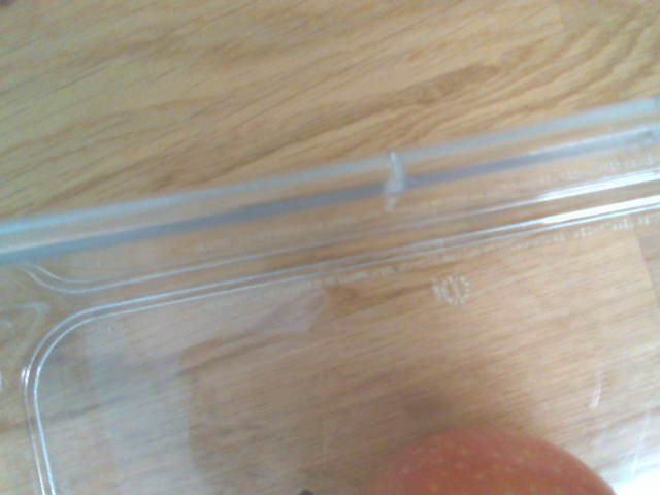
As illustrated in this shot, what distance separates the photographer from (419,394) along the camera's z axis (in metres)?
0.193

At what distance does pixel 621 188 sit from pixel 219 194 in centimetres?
12.3

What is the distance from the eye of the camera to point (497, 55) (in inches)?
7.55

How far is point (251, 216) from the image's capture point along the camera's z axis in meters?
0.191

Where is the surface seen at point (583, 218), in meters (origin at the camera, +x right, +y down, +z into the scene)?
(0.078, -0.007, 0.194)

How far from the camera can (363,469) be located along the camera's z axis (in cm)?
19.2

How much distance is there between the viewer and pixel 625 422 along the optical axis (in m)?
0.196

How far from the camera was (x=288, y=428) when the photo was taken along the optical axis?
0.630 feet

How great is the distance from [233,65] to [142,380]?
9.9 centimetres

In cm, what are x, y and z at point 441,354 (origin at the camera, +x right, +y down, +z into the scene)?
(3.4, 3.5, 19.3)

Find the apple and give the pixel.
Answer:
(489, 465)

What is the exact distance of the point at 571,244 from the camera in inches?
7.62

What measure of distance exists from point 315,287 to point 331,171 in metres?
0.036

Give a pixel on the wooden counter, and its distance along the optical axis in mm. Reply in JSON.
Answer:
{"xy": [258, 83], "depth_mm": 189}

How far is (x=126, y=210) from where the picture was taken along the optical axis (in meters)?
0.188

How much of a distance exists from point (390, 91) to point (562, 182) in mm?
60
